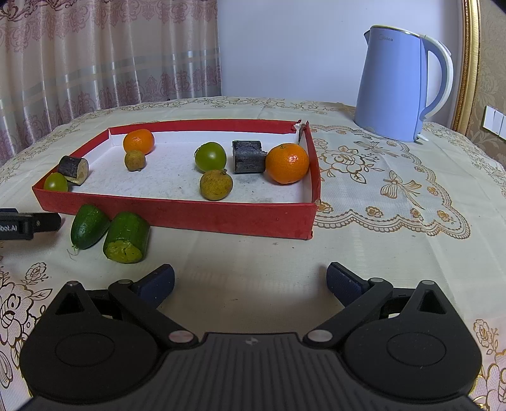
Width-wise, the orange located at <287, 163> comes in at 44 mm.
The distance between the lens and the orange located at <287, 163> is 223 mm.
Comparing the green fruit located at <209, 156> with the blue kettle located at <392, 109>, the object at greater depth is the blue kettle.
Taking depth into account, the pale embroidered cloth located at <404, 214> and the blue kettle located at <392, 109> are 281 mm apart.
